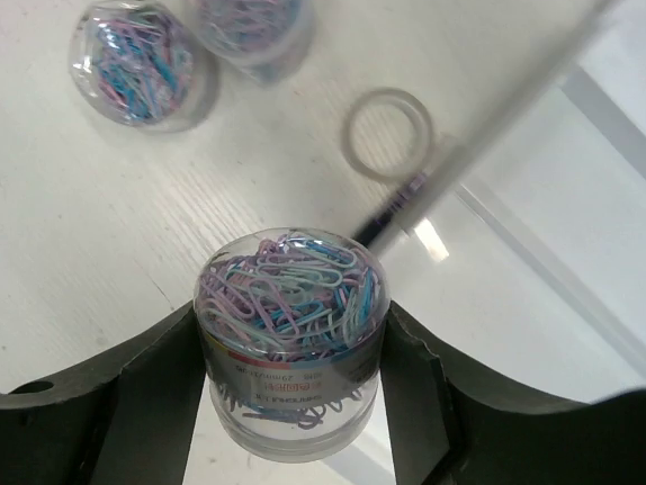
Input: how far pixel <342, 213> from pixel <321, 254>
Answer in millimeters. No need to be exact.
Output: 130
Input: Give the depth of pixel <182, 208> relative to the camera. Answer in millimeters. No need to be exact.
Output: 265
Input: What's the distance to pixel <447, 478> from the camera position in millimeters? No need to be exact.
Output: 70
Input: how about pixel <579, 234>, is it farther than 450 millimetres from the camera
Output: nope
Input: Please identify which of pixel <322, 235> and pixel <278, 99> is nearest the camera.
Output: pixel <322, 235>
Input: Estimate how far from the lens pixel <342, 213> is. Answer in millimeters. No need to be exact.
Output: 265
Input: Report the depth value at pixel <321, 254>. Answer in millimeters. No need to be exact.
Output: 137
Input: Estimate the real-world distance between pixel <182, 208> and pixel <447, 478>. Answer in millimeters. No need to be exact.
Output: 229
